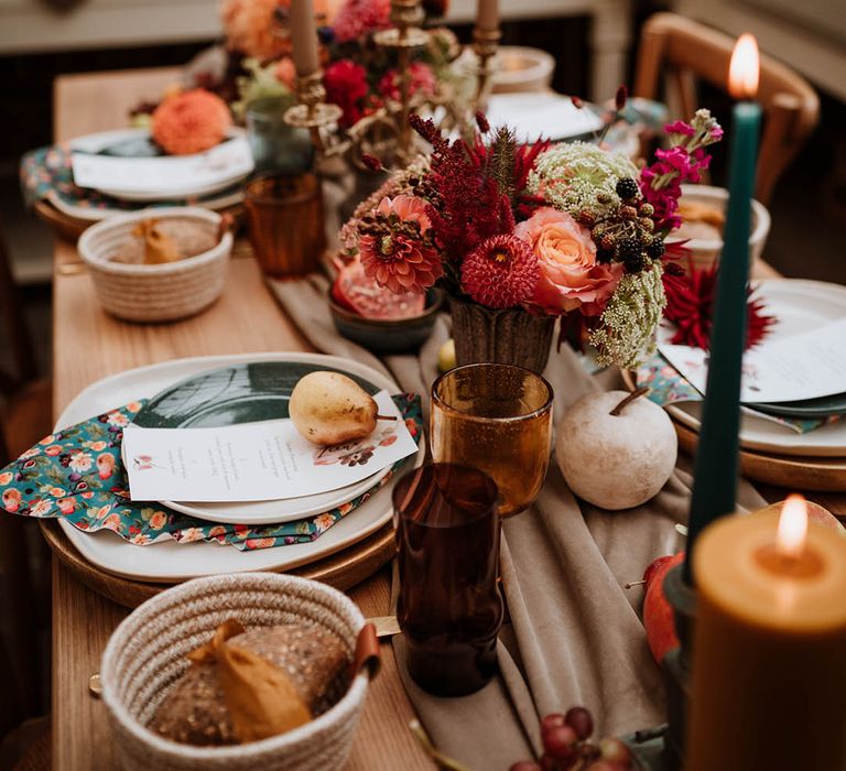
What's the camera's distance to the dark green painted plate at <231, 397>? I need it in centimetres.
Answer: approx. 111.3 centimetres
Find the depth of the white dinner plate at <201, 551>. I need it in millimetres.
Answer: approx. 955 millimetres
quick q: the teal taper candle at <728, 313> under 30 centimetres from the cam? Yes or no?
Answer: no
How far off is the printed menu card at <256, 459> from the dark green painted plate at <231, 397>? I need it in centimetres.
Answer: approx. 10.0 centimetres
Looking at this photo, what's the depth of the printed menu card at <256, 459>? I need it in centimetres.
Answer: approx. 102.9 centimetres
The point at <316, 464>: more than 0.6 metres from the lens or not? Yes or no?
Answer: yes
